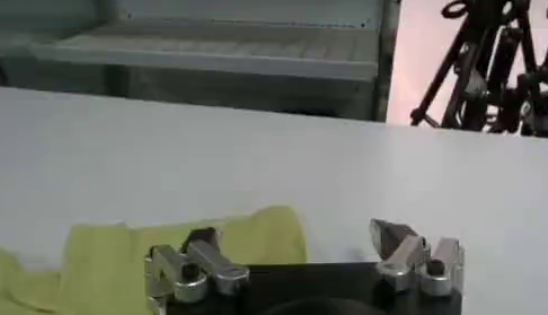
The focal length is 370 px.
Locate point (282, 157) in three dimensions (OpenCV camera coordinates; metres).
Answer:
(0.008, 0.000, 0.335)

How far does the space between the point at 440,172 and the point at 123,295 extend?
0.252 m

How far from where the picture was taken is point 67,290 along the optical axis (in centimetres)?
21.2

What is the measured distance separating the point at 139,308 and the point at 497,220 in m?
0.236

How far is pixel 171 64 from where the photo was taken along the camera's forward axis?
0.930m

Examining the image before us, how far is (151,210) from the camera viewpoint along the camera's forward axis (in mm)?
273

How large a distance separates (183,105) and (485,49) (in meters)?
0.729

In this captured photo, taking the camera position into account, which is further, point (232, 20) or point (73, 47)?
point (232, 20)

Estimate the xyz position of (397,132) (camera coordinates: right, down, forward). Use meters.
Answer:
(0.126, -0.025, 0.375)

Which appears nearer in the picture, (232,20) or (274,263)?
(274,263)

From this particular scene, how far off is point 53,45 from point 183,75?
38.8cm

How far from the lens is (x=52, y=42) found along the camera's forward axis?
41.57 inches

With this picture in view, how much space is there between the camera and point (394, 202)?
0.274 m

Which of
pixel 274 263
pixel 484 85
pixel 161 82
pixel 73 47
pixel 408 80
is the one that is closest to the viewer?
pixel 274 263

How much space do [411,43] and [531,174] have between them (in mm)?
898

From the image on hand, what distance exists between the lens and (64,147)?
36.3 centimetres

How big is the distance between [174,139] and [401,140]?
22.4cm

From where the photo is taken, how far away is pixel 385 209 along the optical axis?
0.267 meters

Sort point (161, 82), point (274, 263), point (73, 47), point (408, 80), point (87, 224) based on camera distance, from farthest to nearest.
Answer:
1. point (161, 82)
2. point (408, 80)
3. point (73, 47)
4. point (87, 224)
5. point (274, 263)

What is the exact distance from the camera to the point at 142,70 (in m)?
1.337

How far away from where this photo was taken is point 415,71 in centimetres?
115.0

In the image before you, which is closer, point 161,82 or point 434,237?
point 434,237

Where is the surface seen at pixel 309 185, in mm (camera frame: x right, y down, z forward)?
(28, 22, 296)
